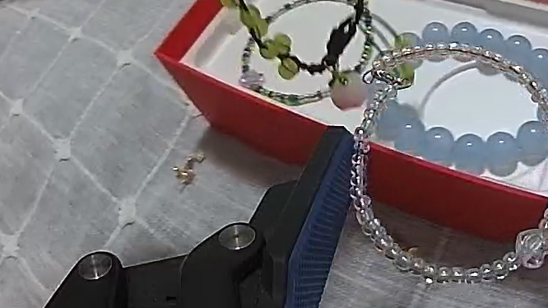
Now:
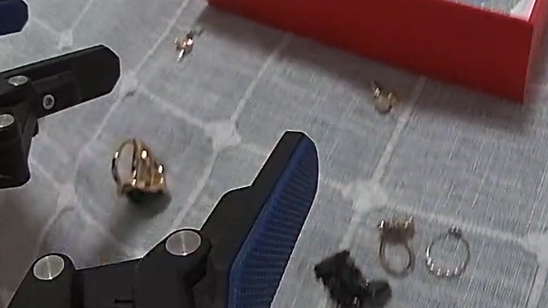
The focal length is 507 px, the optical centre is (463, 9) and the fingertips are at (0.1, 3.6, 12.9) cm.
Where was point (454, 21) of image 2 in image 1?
[483, 194]
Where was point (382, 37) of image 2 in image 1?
[401, 192]
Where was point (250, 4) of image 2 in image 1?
[253, 137]
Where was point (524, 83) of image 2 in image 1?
out of view
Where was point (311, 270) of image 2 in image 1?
out of view
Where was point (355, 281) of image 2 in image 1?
out of view
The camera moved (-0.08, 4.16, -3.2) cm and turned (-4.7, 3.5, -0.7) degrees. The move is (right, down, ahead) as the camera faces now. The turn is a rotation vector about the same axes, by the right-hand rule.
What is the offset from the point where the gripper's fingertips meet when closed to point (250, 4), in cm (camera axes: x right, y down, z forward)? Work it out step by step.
Same point in image 1: (253, 137)
Lens distortion: too large to triangulate
Depth by eye ≈ 23.8 cm
Right of the camera ≈ -10.7 cm
Down from the camera ≈ -0.2 cm
From the fingertips = (right, down, depth) - fingertips = (-10.7, -0.2, 23.8) - (0.1, 3.6, 12.9) = (-10.8, -3.8, 10.9) cm
Between the fingers? no
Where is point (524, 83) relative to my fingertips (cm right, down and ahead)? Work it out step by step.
Same point in image 1: out of view, so can't triangulate
Depth by eye ≈ 20.5 cm
Right of the camera = (x - centre x) × depth / focal length = (524 - 463) × 20.5 / 507 = 2.5 cm
Down from the camera = (y - centre y) × depth / focal length = (83 - 9) × 20.5 / 507 = 3.0 cm
From the fingertips = (right, down, depth) - fingertips = (2.5, 3.0, 20.5) - (0.1, 3.6, 12.9) = (2.4, -0.6, 7.6) cm
Between the fingers? no
